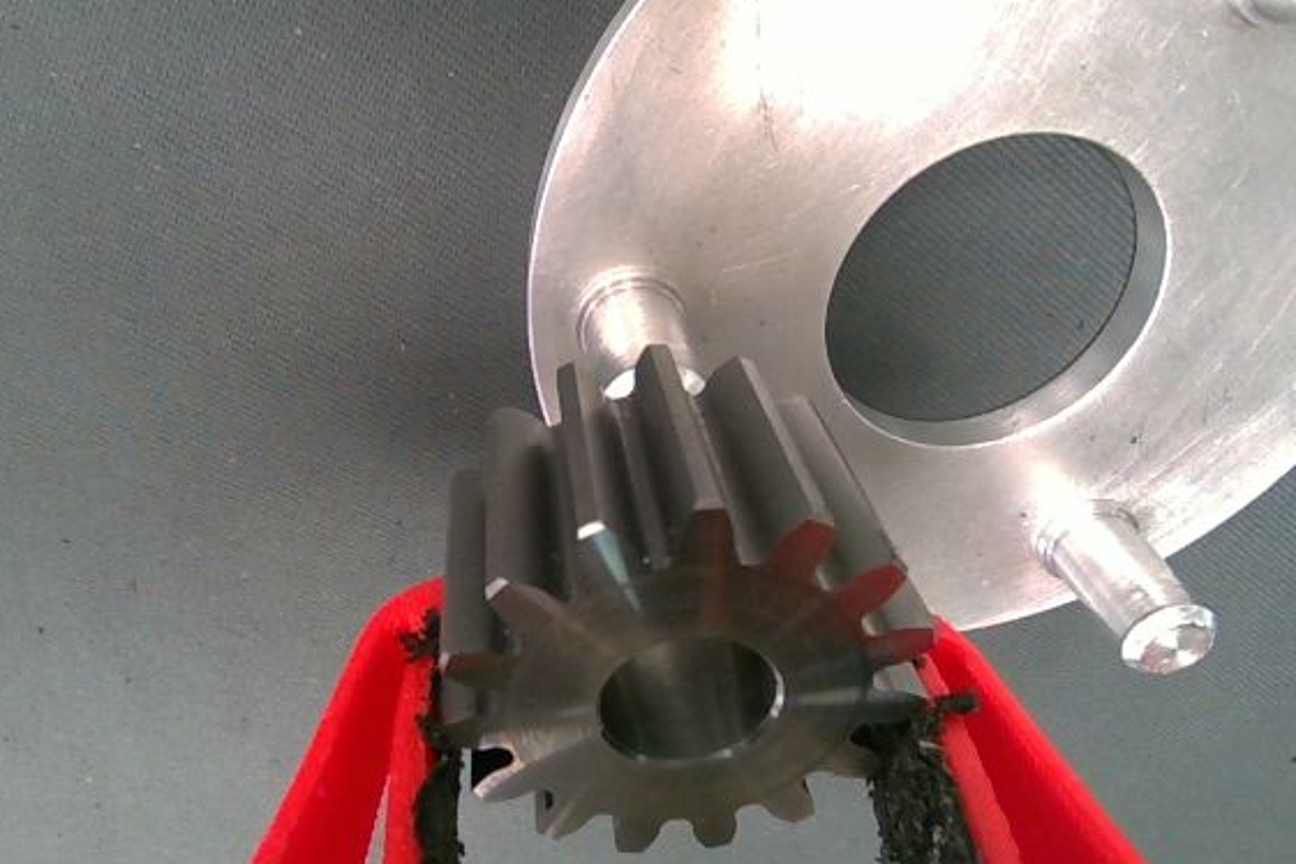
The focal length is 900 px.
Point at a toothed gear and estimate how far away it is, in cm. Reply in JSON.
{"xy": [661, 643], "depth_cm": 7.1}
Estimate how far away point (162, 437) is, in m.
0.142
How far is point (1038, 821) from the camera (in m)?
0.066
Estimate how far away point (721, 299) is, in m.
0.131
